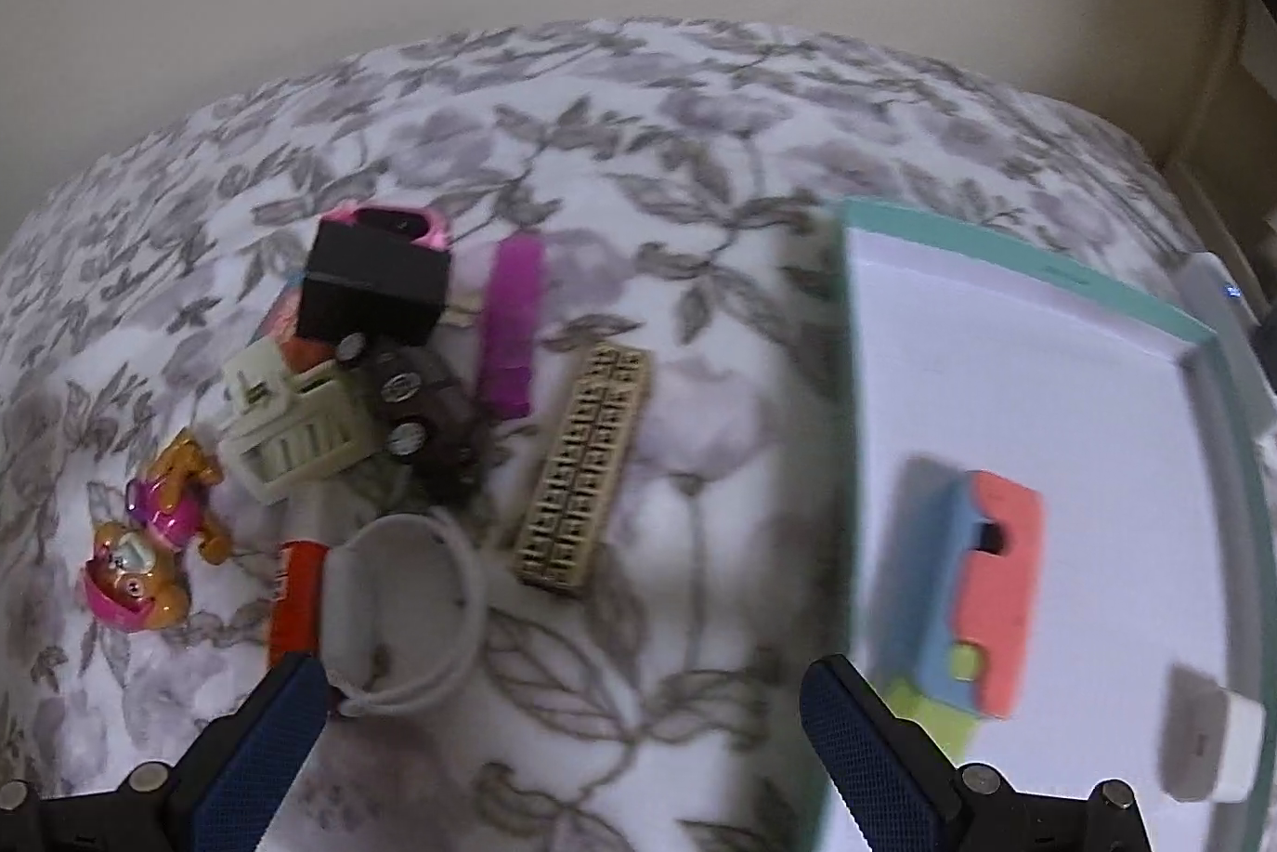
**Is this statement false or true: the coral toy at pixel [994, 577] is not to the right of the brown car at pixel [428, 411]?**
false

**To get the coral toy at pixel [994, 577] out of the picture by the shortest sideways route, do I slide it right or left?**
right

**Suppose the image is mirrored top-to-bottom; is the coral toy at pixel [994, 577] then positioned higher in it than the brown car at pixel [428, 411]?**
yes

